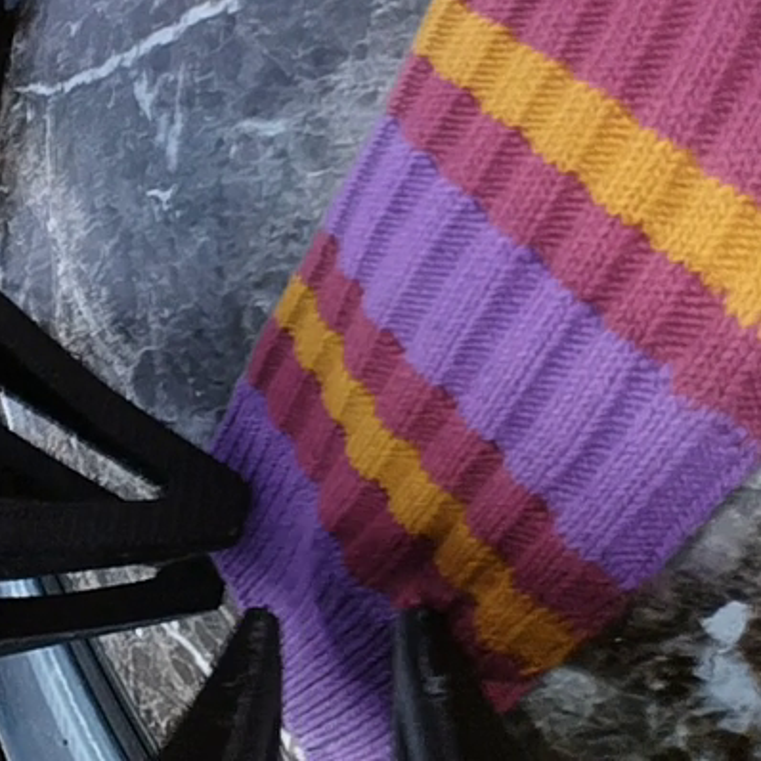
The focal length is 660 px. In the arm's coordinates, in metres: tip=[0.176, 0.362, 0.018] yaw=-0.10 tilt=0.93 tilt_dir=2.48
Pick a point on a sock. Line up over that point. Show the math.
Sock: at (616, 234)
Where the gripper would land: (362, 628)
Offset right in the picture ≈ 0.039 m
Offset up in the picture ≈ 0.059 m
Picture right, in the arm's axes = (cos(yaw), sin(yaw)) = (cos(-0.10), sin(-0.10)) = (0.995, -0.100)
Picture up, in the arm's axes = (-sin(yaw), cos(yaw)) = (0.100, 0.995)
Move = offset right · picture right + offset up · picture up = 0.039 · (0.995, -0.100) + 0.059 · (0.100, 0.995) = (0.045, 0.055) m
Goal = tip + move = (0.176, 0.362) + (0.045, 0.055) = (0.221, 0.417) m
Length of the move = √(0.045² + 0.055²) = 0.071 m
Lined up already (within 0.02 m)? 0.071 ≥ 0.02, so no
